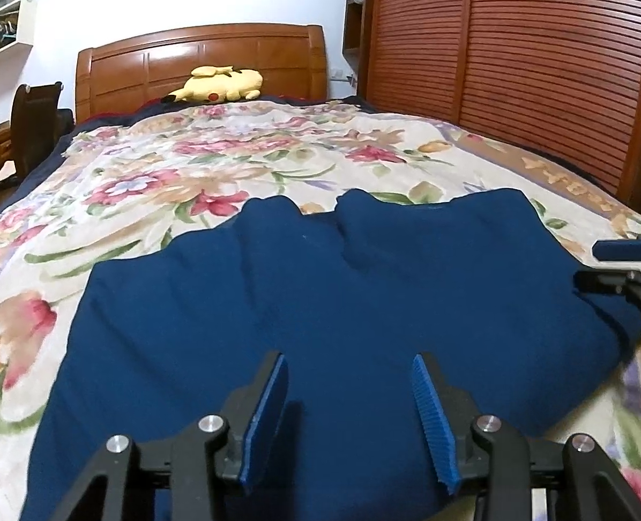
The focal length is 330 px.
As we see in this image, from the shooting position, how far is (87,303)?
0.742 ft

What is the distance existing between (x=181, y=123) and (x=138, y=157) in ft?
1.819

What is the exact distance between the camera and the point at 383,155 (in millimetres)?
696

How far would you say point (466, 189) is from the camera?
1.775 ft

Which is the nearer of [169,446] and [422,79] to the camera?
[169,446]

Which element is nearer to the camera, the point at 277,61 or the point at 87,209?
the point at 87,209

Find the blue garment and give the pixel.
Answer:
(334, 305)

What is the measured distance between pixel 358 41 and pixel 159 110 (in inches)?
48.37

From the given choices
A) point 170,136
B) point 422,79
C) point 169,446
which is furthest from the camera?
point 422,79

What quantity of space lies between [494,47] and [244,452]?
1.201 metres

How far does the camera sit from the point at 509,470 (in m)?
0.051

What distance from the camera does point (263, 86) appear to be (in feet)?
5.354

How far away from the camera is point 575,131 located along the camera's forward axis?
64.9 cm

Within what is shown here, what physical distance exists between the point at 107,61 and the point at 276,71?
38.67 inches

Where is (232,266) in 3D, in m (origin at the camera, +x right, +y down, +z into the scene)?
(-0.069, 0.004, 0.251)

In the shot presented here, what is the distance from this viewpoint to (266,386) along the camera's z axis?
92mm

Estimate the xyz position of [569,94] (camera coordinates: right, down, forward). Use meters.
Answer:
(0.667, -0.476, 0.627)

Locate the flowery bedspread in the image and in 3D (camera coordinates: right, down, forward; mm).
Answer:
(168, 161), at (-377, -245, 725)

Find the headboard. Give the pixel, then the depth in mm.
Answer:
[200, 59], 1457 mm

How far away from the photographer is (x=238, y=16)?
1.476 m
